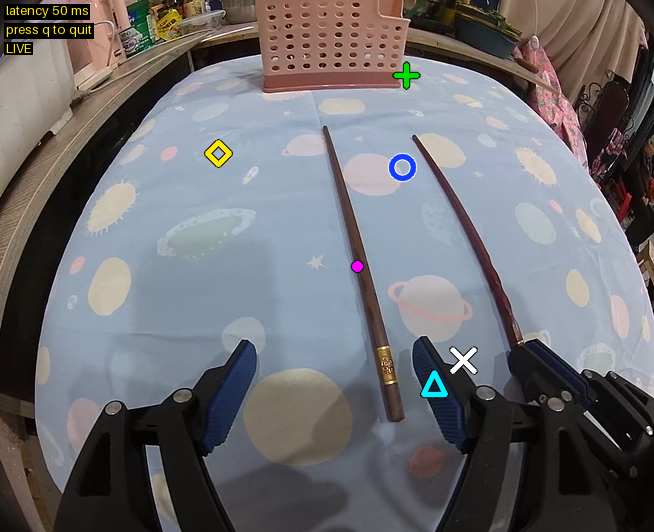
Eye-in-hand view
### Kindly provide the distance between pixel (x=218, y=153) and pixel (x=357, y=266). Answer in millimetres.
roughly 164 mm

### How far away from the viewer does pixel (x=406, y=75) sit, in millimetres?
Around 324 mm.

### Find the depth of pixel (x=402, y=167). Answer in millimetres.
Pixel (x=402, y=167) sits about 199 mm away.

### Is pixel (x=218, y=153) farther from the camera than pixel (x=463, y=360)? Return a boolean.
true

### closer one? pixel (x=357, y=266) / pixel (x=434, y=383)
The nearer one is pixel (x=434, y=383).

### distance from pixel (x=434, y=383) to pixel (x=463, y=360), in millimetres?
That's roughly 53 mm.

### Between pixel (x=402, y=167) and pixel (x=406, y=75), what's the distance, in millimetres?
Approximately 260 mm.

